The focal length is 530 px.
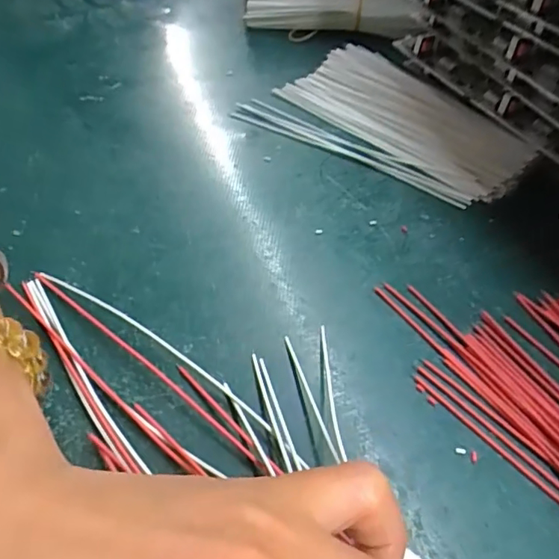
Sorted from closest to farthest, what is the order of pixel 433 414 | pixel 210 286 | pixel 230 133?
pixel 433 414
pixel 210 286
pixel 230 133

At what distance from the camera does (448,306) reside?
215 millimetres

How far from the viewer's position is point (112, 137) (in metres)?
0.284

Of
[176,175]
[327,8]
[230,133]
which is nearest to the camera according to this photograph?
[176,175]

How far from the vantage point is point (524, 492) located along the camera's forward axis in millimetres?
168

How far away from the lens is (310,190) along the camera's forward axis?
0.836 ft

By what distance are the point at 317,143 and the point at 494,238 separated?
0.104 meters

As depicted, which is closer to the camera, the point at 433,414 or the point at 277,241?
the point at 433,414

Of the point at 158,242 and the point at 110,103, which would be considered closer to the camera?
the point at 158,242

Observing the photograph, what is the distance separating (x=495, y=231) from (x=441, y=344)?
7.1 cm

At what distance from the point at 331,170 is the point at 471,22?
108 mm

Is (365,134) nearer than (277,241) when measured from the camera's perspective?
No

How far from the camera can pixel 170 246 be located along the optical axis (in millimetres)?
229

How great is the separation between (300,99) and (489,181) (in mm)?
117

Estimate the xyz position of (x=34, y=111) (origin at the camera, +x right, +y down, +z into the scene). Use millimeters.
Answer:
(-142, -97, 303)

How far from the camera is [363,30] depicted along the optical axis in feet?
1.084

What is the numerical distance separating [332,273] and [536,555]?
0.122 metres

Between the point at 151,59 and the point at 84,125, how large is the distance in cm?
6.7

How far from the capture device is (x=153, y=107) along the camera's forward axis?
296mm

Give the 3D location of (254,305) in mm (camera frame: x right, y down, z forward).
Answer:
(-10, 10, 209)

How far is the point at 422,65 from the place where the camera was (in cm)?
31.1

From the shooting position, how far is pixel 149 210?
24.3 centimetres

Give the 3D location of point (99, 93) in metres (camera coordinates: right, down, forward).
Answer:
(-0.105, -0.108, 0.307)
